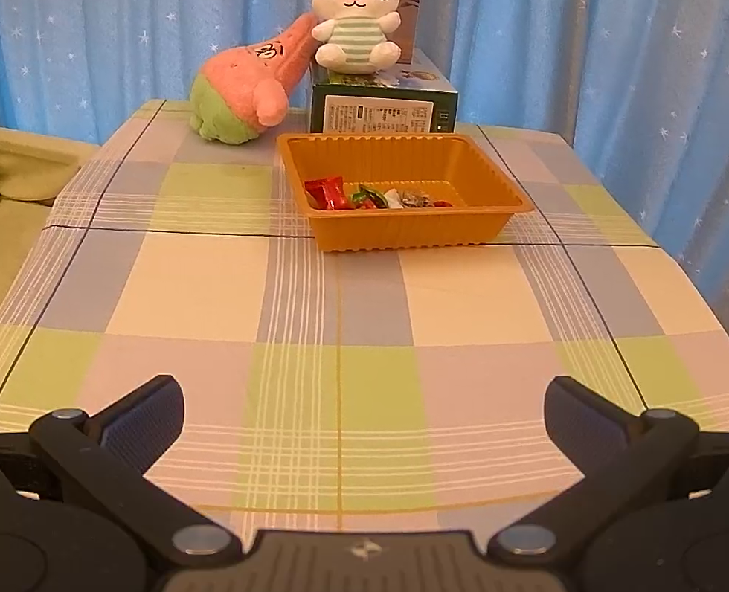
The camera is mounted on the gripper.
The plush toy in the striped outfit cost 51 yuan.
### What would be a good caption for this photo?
A gripper faces a table with plush toys, a box and a tray holding a few small colorful items.

### How much further away from here is the spot at [634, 125] than the table at [201, 297]?
19.2in.

### So how far away from us is the pink plush at [250, 92] in this picture?
30.1in.

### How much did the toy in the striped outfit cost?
It cost 51 yuan.

### Would the orange tray at [406, 233] be farther from the viewpoint than the green box at [384, 112]?
Nope.

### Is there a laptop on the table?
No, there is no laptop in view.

### Find the depth of the white bunny at [355, 10].
27.4in.

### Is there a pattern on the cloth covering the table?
Yes, a plaid one.

